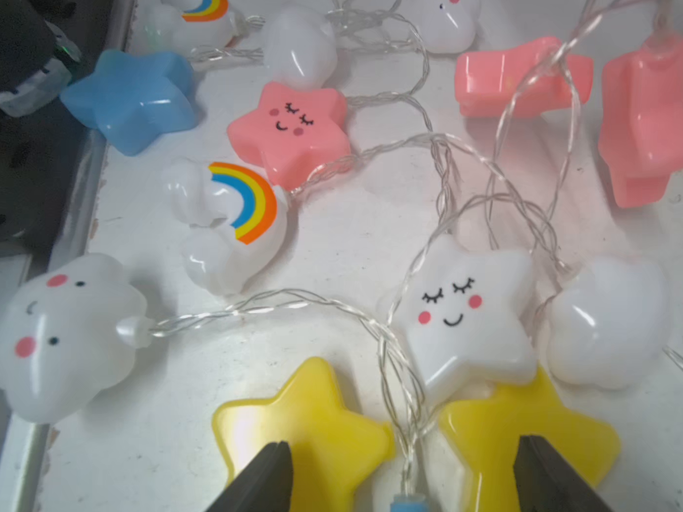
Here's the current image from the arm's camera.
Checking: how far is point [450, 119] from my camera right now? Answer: 0.183 m
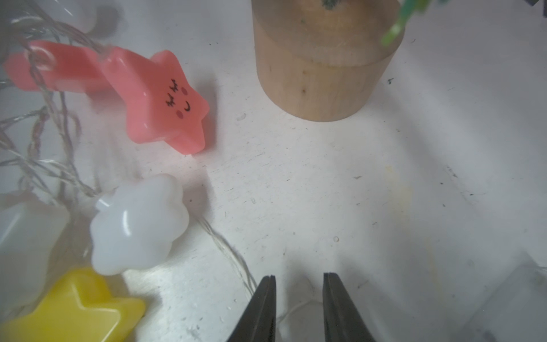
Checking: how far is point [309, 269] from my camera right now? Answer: 0.125 m
